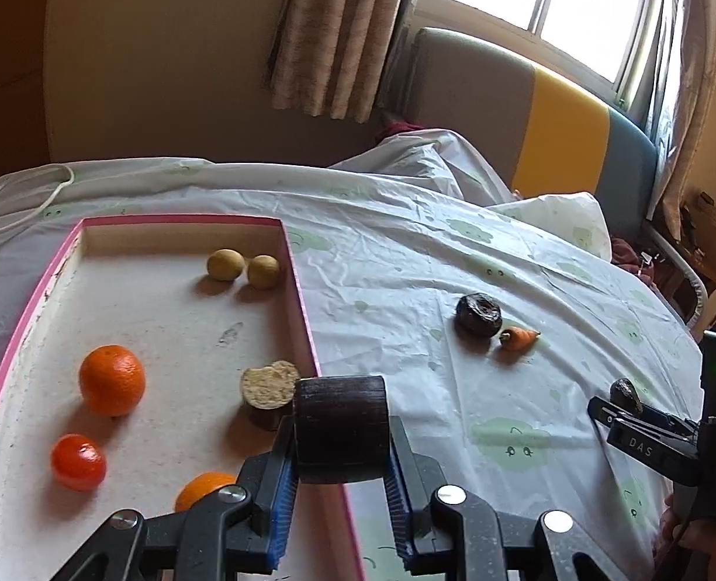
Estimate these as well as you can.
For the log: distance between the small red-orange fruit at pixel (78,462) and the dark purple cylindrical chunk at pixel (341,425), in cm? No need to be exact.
Somewhere around 13 cm.

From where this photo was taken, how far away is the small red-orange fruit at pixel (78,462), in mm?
113 mm or so.

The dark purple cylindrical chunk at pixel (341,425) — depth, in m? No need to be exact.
Maybe 0.10 m.

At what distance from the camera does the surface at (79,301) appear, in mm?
It's 212 mm away.

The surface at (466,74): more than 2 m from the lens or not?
No.

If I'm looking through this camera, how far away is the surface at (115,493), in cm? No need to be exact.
Its depth is about 13 cm.

